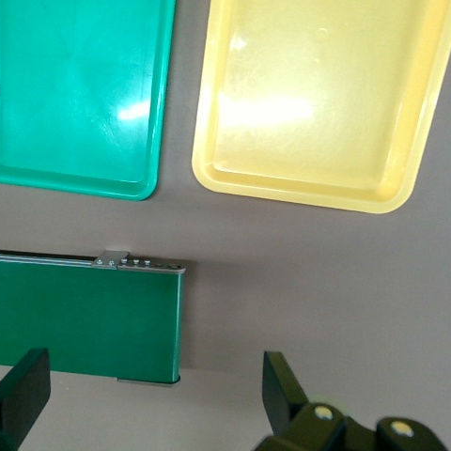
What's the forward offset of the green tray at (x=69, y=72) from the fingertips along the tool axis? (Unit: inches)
Approx. 13.0 in.
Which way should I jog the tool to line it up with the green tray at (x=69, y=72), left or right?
Easy: left.
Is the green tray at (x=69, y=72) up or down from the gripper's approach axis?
The gripper should go up.
